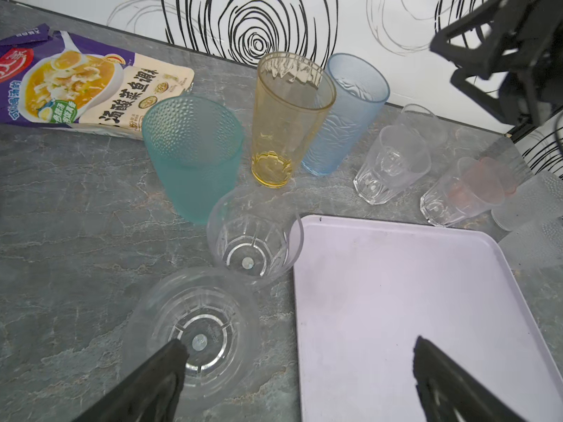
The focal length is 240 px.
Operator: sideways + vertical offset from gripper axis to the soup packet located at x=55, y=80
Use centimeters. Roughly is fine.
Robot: Go 30 centimeters to the left and 9 centimeters up.
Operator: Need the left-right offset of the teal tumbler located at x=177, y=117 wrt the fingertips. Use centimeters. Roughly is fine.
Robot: 11 centimeters to the left, more or less.
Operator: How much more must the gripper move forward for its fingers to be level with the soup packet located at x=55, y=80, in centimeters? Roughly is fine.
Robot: About 26 centimeters, forward only.
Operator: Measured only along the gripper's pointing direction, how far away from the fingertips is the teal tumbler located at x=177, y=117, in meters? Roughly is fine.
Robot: I'd say 0.17 meters.
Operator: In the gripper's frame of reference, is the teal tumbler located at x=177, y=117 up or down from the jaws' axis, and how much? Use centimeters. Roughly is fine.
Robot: Shift 6 centimeters up.
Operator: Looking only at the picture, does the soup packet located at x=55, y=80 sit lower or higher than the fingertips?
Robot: The soup packet located at x=55, y=80 is higher in the picture.
